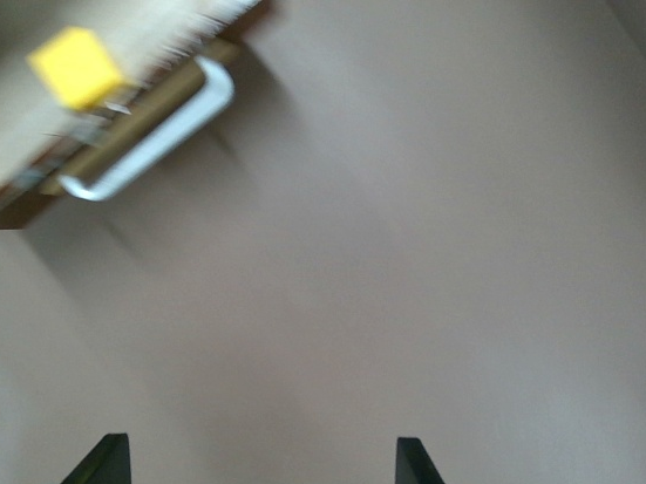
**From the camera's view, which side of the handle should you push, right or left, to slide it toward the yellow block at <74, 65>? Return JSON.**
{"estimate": "right"}

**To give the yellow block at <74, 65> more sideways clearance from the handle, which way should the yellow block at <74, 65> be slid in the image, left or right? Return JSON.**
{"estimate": "left"}

